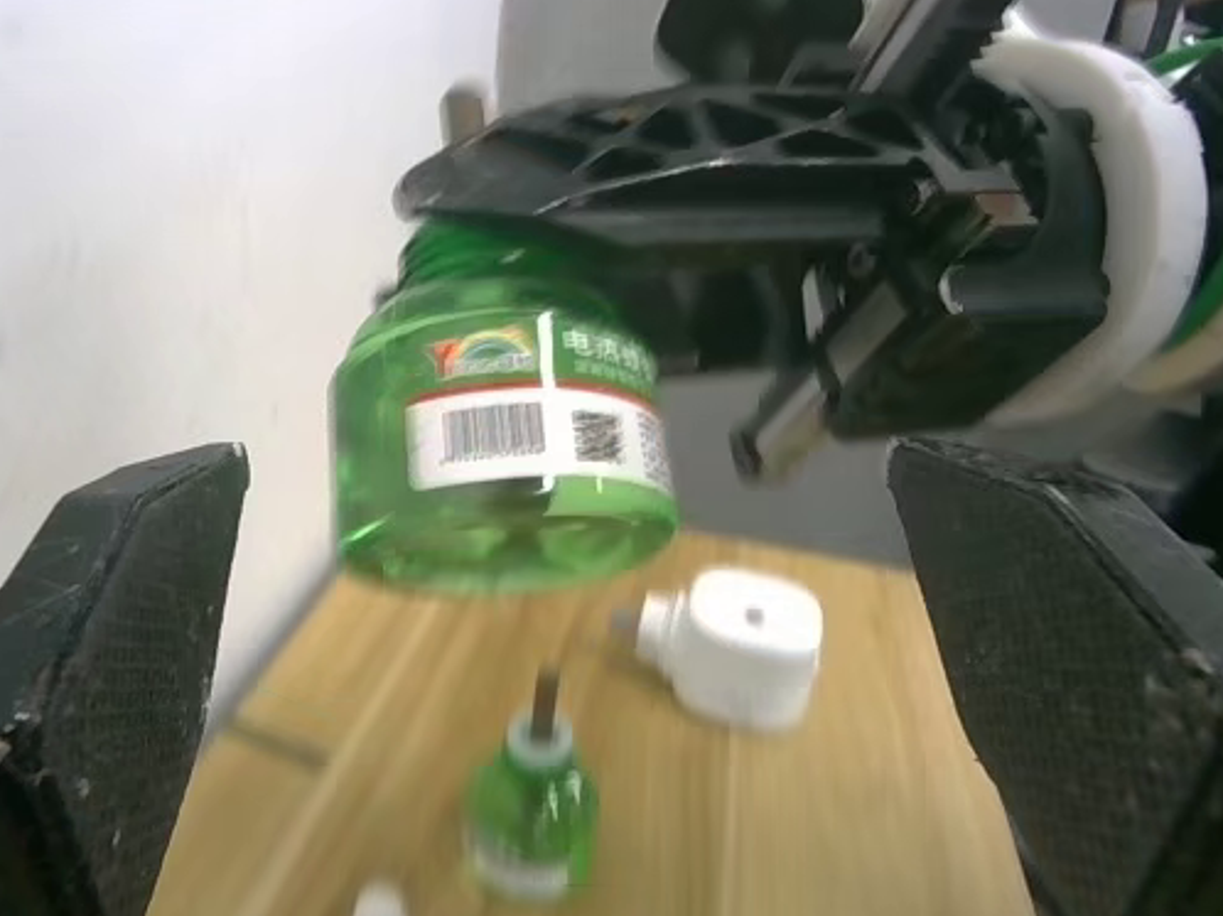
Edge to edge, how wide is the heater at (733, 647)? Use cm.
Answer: 6.3 centimetres
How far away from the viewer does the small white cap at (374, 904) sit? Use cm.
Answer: 28.0 centimetres
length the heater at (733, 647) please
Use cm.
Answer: 9.2 centimetres
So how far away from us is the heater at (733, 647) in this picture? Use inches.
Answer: 15.1 inches
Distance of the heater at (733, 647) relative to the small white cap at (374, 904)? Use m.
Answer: 0.172 metres
